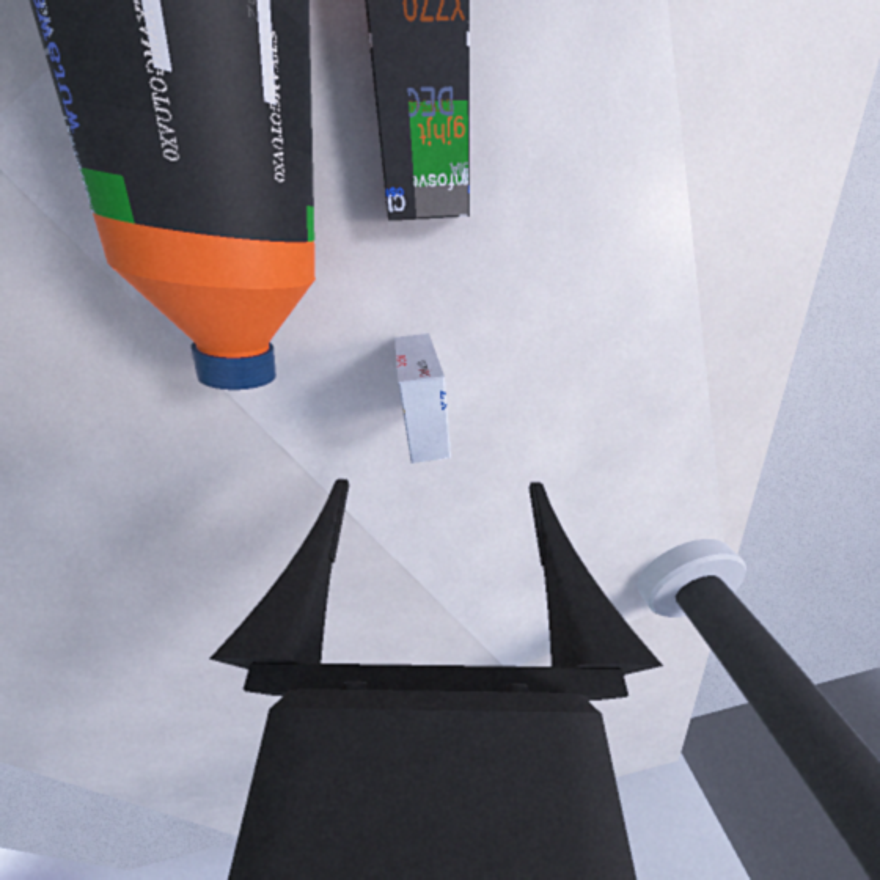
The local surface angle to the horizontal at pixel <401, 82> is 0°.
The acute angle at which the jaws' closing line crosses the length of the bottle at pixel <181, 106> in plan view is 82°.
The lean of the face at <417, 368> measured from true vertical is 0°.
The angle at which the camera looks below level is 57°.
